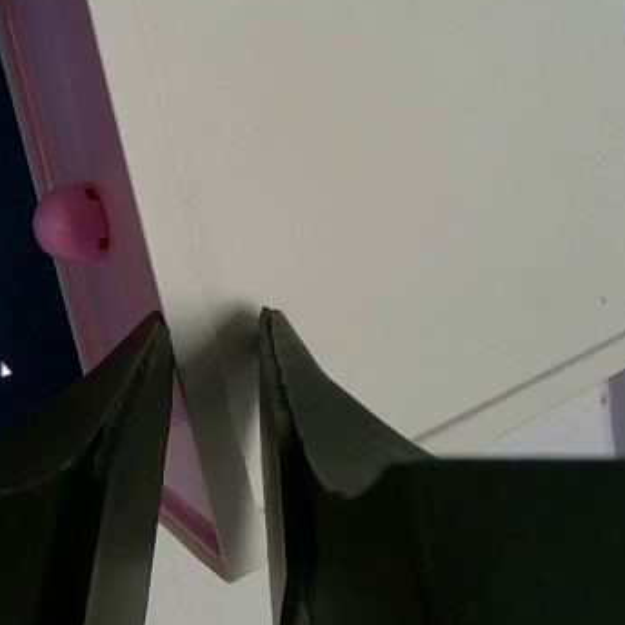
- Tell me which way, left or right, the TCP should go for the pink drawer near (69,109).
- left
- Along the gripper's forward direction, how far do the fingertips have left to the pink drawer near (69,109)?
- around 38 mm
